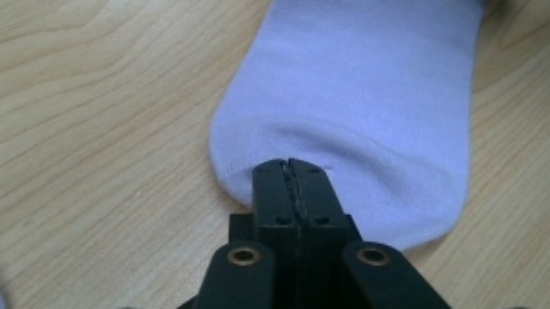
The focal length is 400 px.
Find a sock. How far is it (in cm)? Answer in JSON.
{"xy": [351, 91], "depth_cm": 12.8}
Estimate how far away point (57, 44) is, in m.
0.148
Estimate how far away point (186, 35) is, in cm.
15.3
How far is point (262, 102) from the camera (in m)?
0.123
